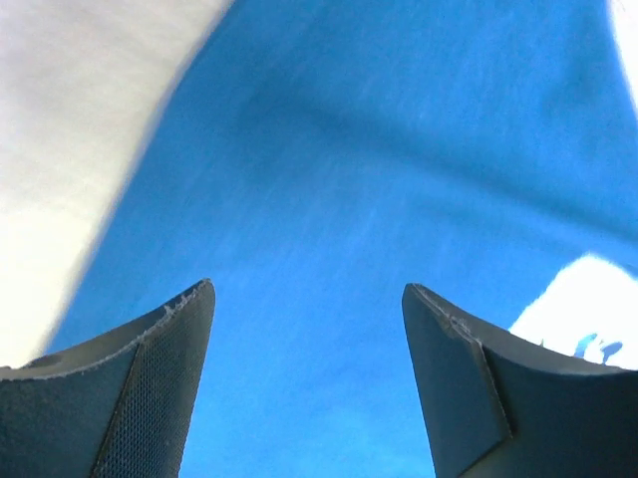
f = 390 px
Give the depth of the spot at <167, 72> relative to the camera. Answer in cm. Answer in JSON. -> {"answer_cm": 15.2}
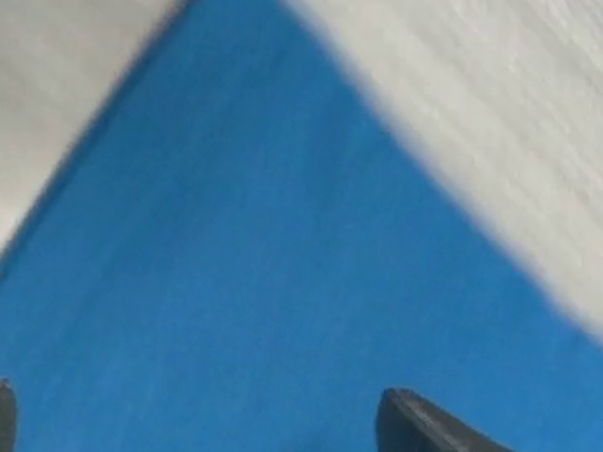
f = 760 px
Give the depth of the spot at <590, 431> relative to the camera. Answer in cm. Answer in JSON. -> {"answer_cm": 34.0}
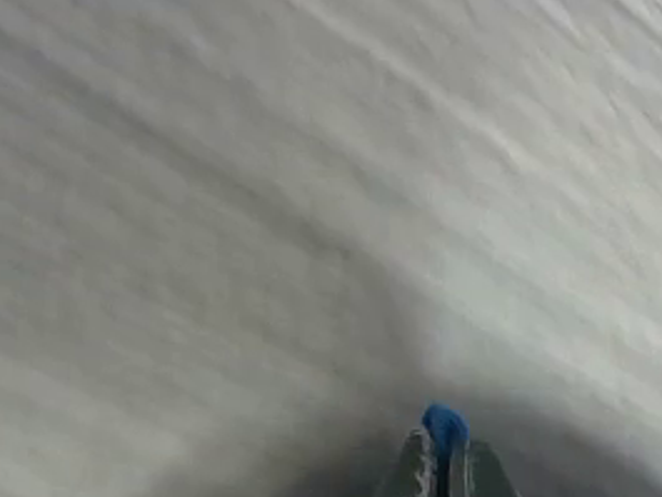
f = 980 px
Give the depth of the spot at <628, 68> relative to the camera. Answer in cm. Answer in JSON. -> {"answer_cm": 15.2}
